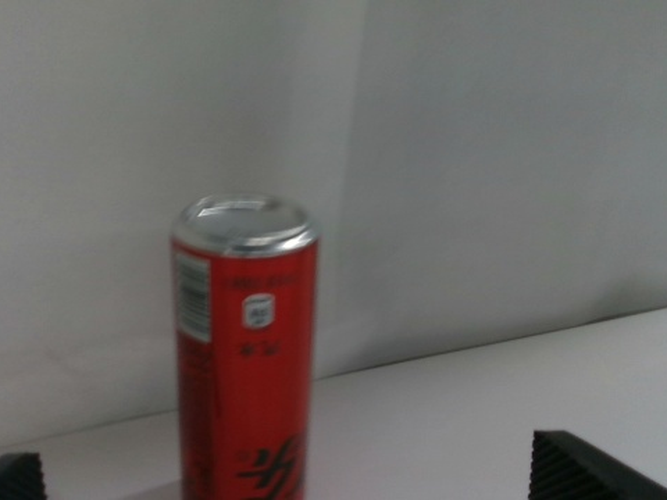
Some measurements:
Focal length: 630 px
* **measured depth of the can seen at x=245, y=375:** 231mm
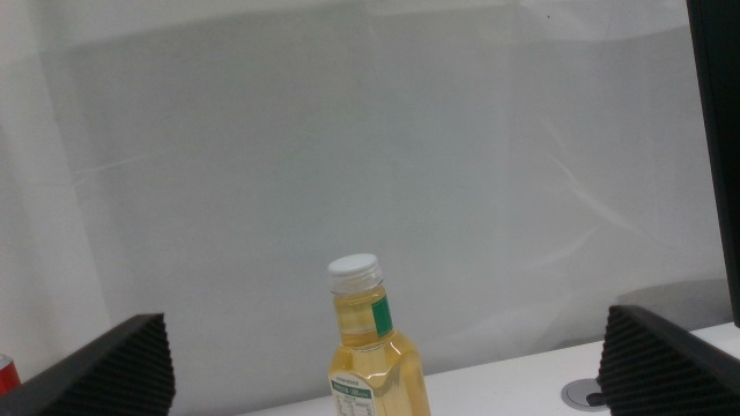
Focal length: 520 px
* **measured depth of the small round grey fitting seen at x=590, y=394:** 506mm
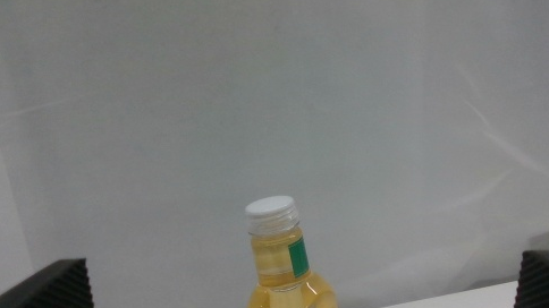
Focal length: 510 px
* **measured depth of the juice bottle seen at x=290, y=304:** 361mm
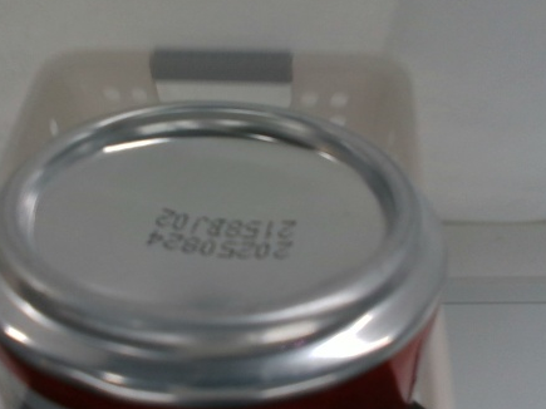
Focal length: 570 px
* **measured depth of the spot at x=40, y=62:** 282mm
